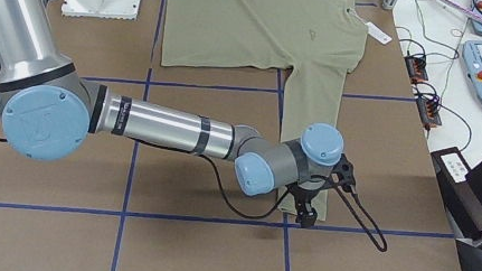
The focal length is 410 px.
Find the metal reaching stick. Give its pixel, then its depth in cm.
(445, 3), 160.5 cm
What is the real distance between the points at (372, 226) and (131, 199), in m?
0.599
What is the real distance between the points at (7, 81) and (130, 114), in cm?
24.5
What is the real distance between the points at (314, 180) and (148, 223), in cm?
43.2
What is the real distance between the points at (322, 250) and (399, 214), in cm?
22.2
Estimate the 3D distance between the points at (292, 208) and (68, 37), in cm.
87.9
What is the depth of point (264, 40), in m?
1.349
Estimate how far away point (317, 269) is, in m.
0.947
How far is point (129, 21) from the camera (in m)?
1.401
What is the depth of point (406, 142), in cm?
113.7
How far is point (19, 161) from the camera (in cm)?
110.2
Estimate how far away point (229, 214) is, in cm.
101.6
